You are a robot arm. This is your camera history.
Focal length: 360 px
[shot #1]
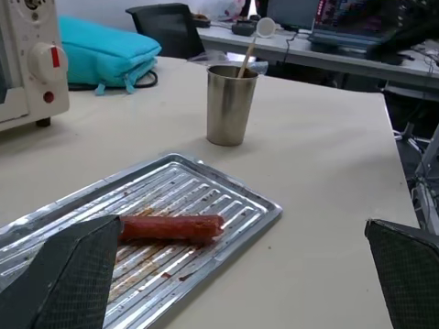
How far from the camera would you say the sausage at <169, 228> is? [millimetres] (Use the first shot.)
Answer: 282 millimeters
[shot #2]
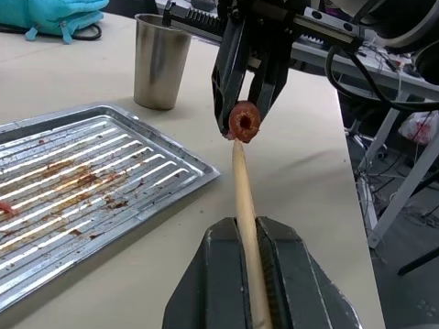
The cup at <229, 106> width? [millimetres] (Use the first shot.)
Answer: 54 millimeters
